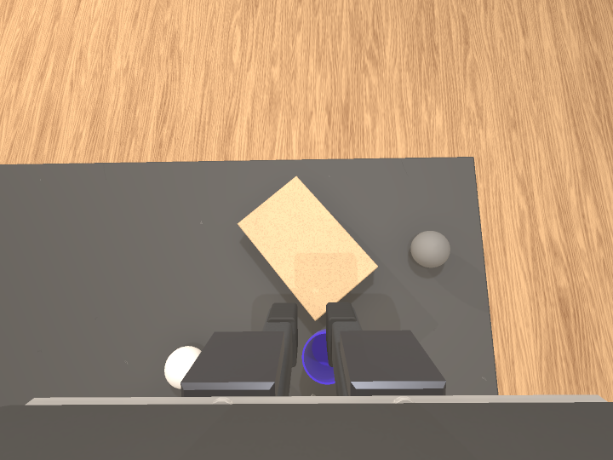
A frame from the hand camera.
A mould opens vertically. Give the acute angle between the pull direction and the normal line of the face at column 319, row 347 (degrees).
0

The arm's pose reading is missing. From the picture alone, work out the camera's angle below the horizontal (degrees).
76

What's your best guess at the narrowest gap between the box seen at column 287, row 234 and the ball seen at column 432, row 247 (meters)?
0.042

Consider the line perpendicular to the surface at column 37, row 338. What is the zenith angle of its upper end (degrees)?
0

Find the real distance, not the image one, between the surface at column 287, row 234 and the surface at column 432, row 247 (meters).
0.151

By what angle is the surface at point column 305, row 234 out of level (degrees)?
0

